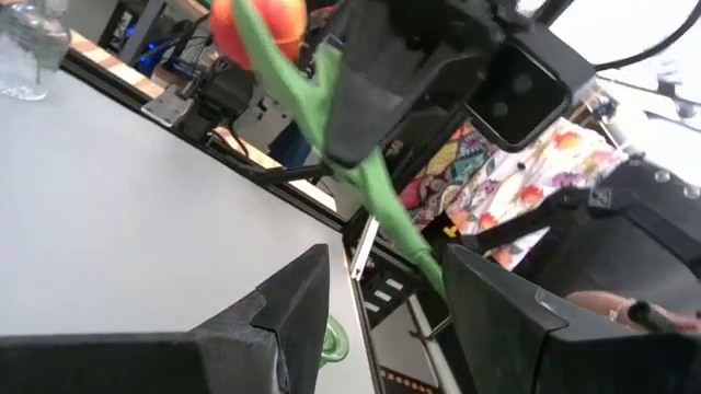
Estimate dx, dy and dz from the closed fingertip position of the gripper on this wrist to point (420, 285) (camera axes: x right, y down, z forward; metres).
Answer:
(0.145, 0.181, 0.729)

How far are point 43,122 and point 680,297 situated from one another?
221.2cm

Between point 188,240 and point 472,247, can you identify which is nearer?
point 188,240

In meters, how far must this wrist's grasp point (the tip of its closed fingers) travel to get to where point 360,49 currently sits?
0.078

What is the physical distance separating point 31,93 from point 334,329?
0.495 m

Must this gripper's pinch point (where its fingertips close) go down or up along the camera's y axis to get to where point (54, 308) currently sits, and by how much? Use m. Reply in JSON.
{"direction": "down", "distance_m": 0.069}

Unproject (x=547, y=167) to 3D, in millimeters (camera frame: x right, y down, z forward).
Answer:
(1277, -215, 2336)

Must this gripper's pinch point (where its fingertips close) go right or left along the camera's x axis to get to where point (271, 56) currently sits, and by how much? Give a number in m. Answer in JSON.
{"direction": "left", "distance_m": 0.039}

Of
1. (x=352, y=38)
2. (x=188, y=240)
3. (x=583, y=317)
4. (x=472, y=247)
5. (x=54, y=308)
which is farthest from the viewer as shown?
(x=472, y=247)

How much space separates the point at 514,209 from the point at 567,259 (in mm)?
497

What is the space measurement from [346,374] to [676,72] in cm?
328.4

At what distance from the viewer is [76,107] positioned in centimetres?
48.6

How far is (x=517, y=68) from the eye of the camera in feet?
0.548

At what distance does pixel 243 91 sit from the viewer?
22.56 inches

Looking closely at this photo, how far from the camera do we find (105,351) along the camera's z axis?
3.5cm

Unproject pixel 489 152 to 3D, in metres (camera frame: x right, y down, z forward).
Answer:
(1.059, -0.375, 2.782)

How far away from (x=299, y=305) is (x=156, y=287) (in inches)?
14.15

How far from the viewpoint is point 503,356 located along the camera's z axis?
0.072 m

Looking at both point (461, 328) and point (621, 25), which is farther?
point (621, 25)

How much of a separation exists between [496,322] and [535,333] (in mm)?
13

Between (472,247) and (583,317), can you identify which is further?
(472,247)

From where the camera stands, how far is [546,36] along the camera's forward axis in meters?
0.166

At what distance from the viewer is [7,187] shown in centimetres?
33.6

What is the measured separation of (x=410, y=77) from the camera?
135 millimetres

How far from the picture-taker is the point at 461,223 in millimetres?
2633

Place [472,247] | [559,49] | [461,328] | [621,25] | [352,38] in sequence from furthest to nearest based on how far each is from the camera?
[621,25] → [472,247] → [559,49] → [352,38] → [461,328]

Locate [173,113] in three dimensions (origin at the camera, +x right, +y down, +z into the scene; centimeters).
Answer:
(-32.2, -15.5, 62.8)
